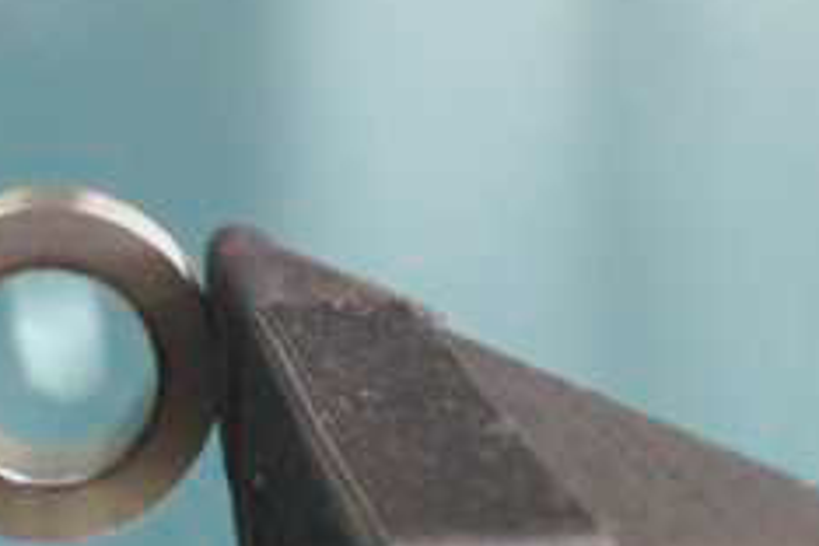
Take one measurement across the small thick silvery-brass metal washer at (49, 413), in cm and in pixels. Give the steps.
Real size ≈ 2.5 cm
Edges: (49, 190), (49, 537)
Apparent size = 537 − 190 = 347 px
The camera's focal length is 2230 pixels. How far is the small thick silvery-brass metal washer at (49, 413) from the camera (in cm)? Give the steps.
Depth = focal length × real size / apparent size = 2230 × 2.5 / 347 = 16.1 cm
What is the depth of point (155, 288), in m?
0.15
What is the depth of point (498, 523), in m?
0.10
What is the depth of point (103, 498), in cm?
15.6
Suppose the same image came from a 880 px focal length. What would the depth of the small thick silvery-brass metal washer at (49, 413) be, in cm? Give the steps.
Depth = focal length × real size / apparent size = 880 × 2.5 / 347 = 6.3 cm
